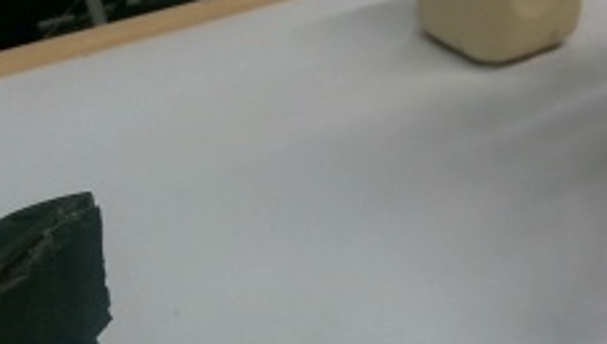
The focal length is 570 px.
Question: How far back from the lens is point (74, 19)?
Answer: It's roughly 1815 millimeters from the lens.

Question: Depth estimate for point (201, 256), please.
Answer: The depth is 235 millimeters.

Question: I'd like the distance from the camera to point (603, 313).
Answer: Somewhere near 195 millimeters.

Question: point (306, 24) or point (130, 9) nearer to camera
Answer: It's point (306, 24).

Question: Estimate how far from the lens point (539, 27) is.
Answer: Its depth is about 333 millimeters.

